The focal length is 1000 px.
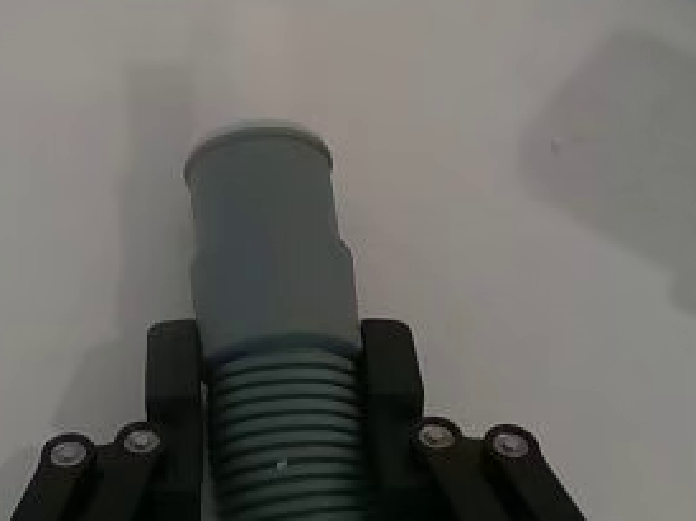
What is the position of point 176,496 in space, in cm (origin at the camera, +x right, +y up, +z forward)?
(-2.4, -3.3, 14.0)

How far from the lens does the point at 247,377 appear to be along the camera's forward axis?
0.502 ft

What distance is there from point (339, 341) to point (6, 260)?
0.224 ft

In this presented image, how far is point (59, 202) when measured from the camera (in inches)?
7.47

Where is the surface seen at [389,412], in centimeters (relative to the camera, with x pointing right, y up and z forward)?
(0.6, -2.3, 15.3)

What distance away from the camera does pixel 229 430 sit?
5.93 inches

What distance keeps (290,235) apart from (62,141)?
61 mm

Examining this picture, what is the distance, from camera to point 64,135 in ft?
0.644

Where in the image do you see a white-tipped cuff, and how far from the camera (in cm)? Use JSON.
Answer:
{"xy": [273, 240], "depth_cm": 16.3}

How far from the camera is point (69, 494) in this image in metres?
0.136

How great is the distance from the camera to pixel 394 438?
0.149 meters

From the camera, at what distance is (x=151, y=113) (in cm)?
20.4

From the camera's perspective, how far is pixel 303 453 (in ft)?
0.488
